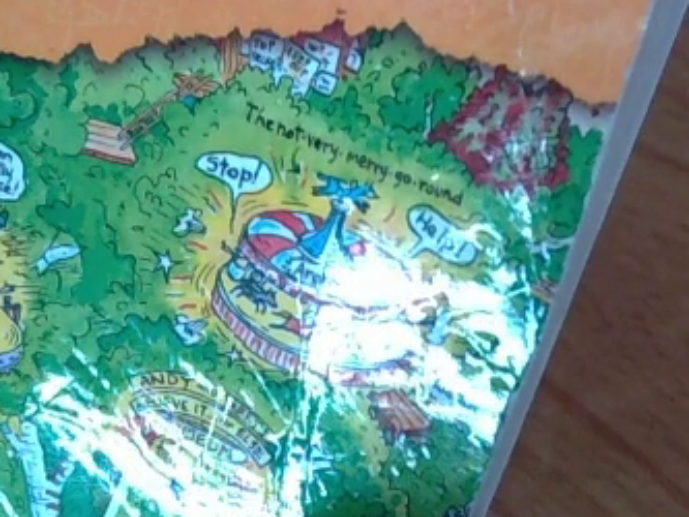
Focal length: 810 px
point (x=557, y=98) camera distance - 3.1 inches
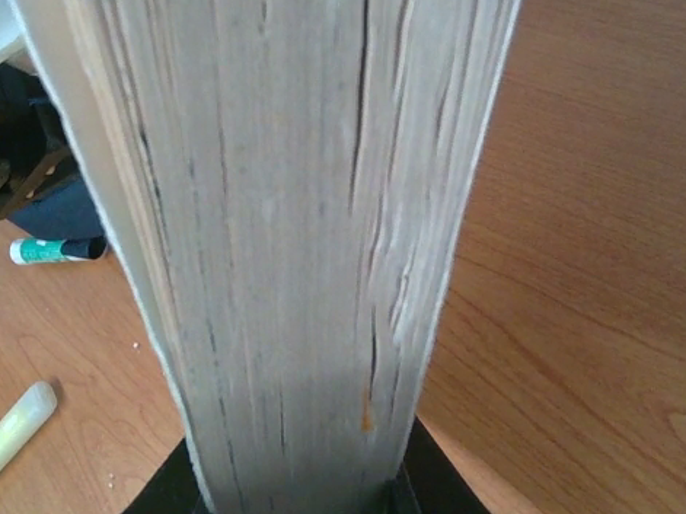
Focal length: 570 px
point (x=669, y=233) camera distance - 9.0 inches
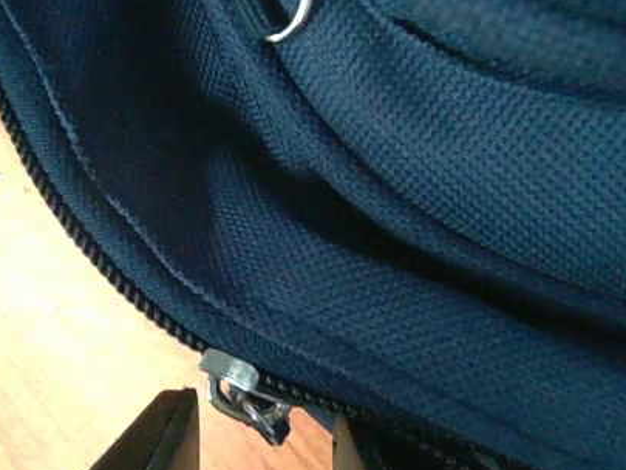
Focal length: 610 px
point (x=374, y=353) camera distance - 2.7 inches
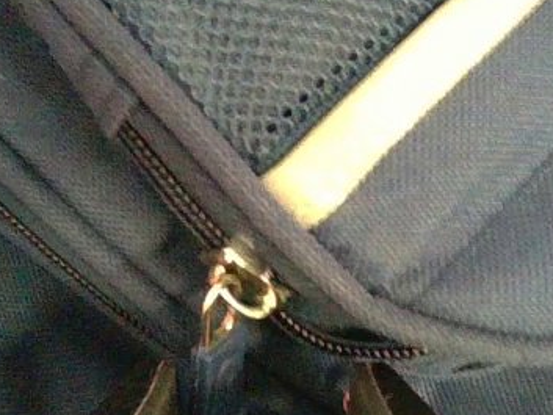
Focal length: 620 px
point (x=165, y=259) camera distance - 3.8 inches
